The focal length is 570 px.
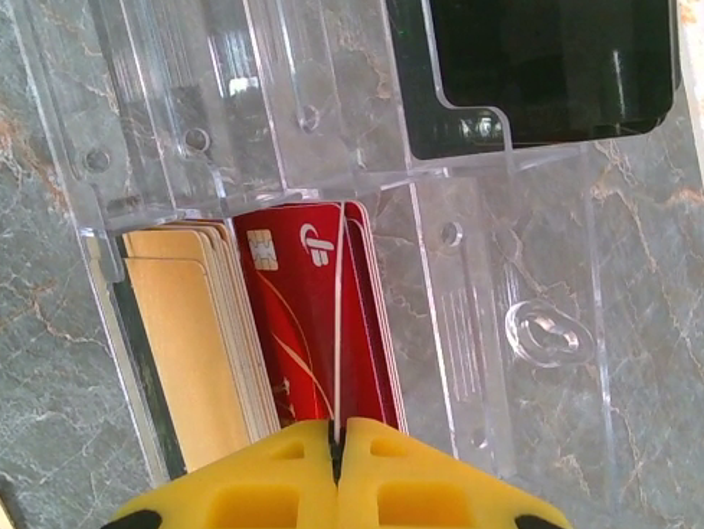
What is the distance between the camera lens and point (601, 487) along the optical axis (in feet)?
1.047

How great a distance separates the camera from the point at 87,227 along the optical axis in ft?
0.546

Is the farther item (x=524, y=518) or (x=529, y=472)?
(x=529, y=472)

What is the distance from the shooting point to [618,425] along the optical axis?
0.320 metres

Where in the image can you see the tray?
[451,271]

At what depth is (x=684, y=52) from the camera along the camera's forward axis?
32.9 cm

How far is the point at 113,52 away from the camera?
16.3 cm

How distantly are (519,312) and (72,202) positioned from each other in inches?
7.81

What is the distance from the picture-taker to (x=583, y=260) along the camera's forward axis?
28.7 centimetres

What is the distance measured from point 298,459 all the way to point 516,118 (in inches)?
3.38

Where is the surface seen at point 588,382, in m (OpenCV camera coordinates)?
(0.122, 0.061, 0.301)

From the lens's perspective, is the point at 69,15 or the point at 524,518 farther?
the point at 69,15

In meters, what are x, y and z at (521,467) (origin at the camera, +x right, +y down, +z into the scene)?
(0.083, 0.099, 0.283)

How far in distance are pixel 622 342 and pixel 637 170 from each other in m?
0.092

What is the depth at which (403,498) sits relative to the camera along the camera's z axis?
0.238 feet

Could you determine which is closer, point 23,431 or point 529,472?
point 23,431

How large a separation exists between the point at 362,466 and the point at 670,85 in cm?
9.1

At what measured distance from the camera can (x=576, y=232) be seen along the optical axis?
0.282 metres
